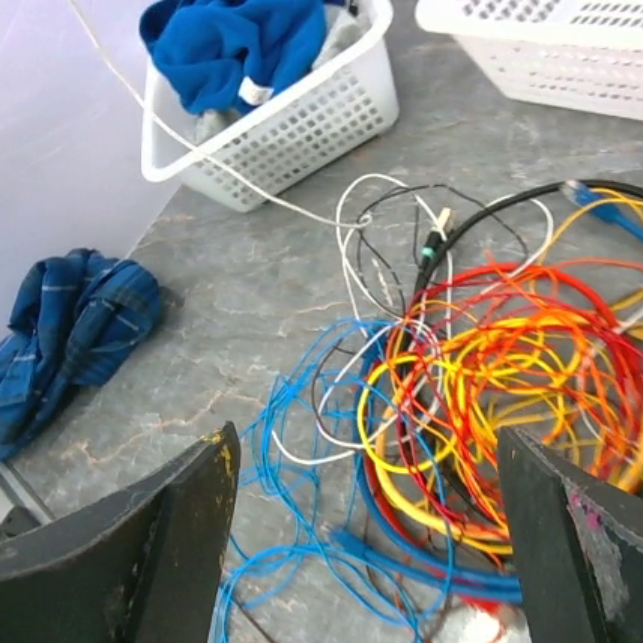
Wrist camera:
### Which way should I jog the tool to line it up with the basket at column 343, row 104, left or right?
left

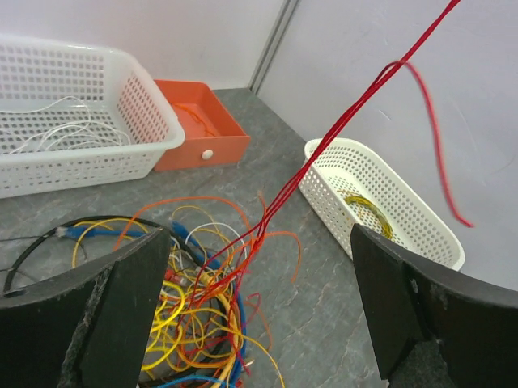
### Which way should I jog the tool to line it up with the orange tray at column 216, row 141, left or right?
left

